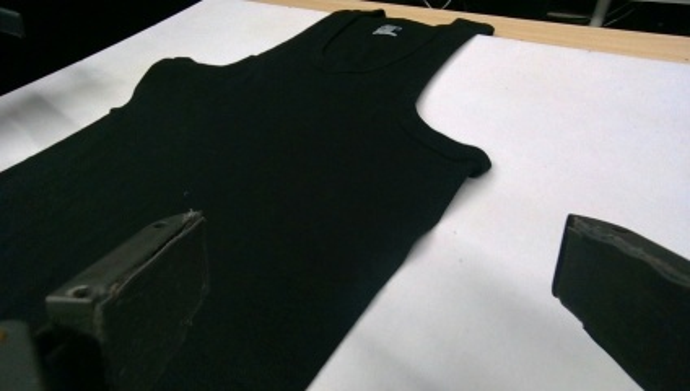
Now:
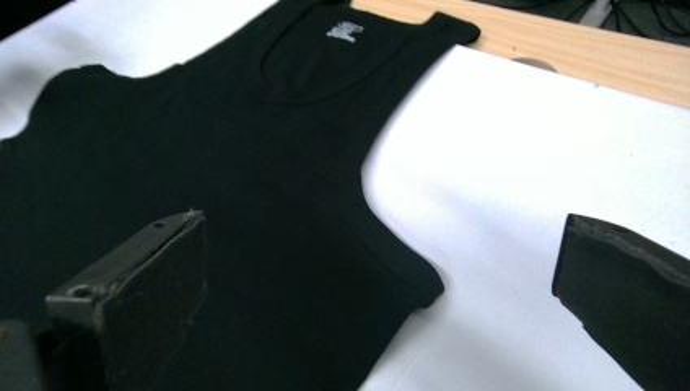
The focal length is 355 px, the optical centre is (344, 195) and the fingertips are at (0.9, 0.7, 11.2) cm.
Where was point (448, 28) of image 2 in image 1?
[468, 27]
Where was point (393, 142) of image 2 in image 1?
[437, 90]
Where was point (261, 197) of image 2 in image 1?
[335, 127]
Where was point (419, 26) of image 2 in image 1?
[445, 26]
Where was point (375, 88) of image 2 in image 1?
[417, 61]
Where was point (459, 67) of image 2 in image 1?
[482, 46]
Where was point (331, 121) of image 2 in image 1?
[386, 80]
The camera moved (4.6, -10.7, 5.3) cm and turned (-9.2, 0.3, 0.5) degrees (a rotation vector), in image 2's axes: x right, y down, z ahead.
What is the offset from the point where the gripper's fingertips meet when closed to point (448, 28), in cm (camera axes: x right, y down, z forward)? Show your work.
Same point in image 1: (468, 27)
Lens distortion: small
Without the rotation = (468, 27) rotated by (9.2, -0.3, -0.5) degrees = (476, -50)
Disparity in y = -50 − 28 = -78 px
Pixels from centre = -50 − 195 = -245 px
Depth = (focal length × move down − pixels from centre × move ahead) ÷ disparity = (355 × (-10.7) − (-245) × 5.3) ÷ (-78) = (-3798.5 − (-1298.5)) ÷ (-78) = -2500 ÷ (-78) = 32.1 cm
Right of the camera = (x − centre x) × depth ÷ focal length = (448 − 344) × 32.1 ÷ 355 = 9.4 cm
Down from the camera = (y − centre y) × depth ÷ focal length = (28 − 195) × 32.1 ÷ 355 = -15.1 cm
From the fingertips = (right, down, depth) − fingertips = (9.4, -15.1, 32.1) − (0.9, 0.7, 11.2) = (8.5, -15.8, 20.9) cm
Between the fingers? no
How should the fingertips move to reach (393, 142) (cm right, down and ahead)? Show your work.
Same point in image 1: (437, 90)
Lens distortion: small
Without the rotation = (437, 90) rotated by (9.2, -0.3, -0.5) degrees = (440, 24)
Disparity in y = 24 − 142 = -118 px
Pixels from centre = 24 − 195 = -171 px
Depth = (focal length × move down − pixels from centre × move ahead) ÷ disparity = (355 × (-10.7) − (-171) × 5.3) ÷ (-118) = (-3798.5 − (-906.3)) ÷ (-118) = -2892.2 ÷ (-118) = 24.5 cm
Right of the camera = (x − centre x) × depth ÷ focal length = (393 − 344) × 24.5 ÷ 355 = 3.4 cm
Down from the camera = (y − centre y) × depth ÷ focal length = (142 − 195) × 24.5 ÷ 355 = -3.7 cm
From the fingertips = (right, down, depth) − fingertips = (3.4, -3.7, 24.5) − (0.9, 0.7, 11.2) = (2.5, -4.4, 13.3) cm
Between the fingers? no
